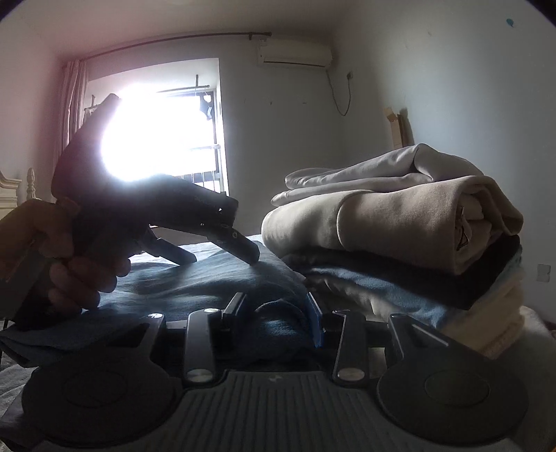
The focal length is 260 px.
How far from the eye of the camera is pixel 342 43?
202.0 centimetres

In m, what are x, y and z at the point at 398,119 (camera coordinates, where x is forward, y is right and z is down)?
(1.606, 0.889, -0.873)

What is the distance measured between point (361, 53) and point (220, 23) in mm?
1411

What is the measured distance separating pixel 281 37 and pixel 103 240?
2.941 m

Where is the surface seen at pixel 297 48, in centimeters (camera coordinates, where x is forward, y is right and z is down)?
(212.5, 21.1, -193.6)

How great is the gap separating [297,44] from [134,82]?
1.804 metres

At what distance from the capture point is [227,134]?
2232 millimetres

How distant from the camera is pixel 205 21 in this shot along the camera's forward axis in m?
1.810

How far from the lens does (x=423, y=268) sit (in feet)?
0.447

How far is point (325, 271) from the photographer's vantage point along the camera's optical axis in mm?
203

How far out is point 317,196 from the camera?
224 millimetres

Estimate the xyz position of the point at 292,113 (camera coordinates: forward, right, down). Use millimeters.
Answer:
(2327, 154, -1222)

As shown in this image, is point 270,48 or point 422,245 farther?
point 270,48

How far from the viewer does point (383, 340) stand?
0.081 meters

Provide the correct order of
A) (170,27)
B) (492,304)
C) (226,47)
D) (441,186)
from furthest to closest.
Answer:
(226,47)
(170,27)
(492,304)
(441,186)

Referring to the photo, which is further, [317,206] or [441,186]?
[317,206]

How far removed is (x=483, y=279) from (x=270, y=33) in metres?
2.975

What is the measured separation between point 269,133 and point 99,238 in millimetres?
2363

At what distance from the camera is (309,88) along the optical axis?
2.345m

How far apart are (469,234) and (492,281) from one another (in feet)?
0.236

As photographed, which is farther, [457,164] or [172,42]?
[172,42]

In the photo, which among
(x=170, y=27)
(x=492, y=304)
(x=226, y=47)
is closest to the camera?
(x=492, y=304)

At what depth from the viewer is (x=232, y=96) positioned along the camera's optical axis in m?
2.203
